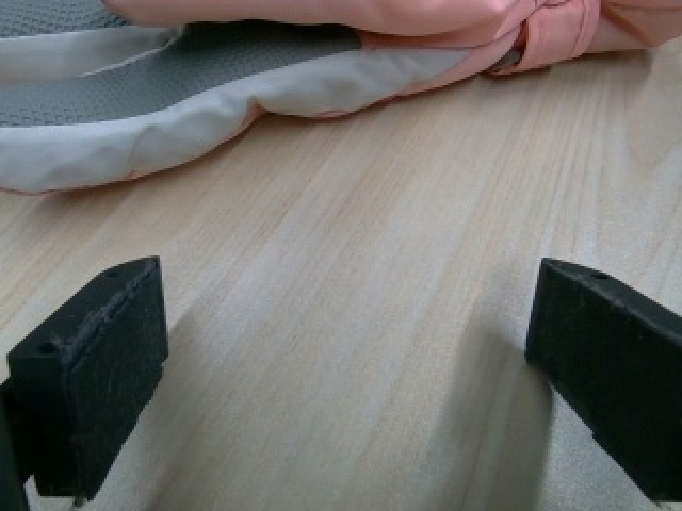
viewer distance to the grey-palmed glove at (175, 105) (inches): 4.2
viewer distance to the counter at (367, 277) (inches): 4.5
viewer distance to the spot at pixel (356, 399) (inches): 3.9
viewer distance to the spot at pixel (265, 405) (inches): 3.8
viewer distance to the spot at pixel (538, 390) (inches): 4.1
viewer distance to the spot at pixel (489, 267) (inches): 4.6
3D dist the counter at (367, 277) to the grey-palmed glove at (175, 105) (inches): 2.4
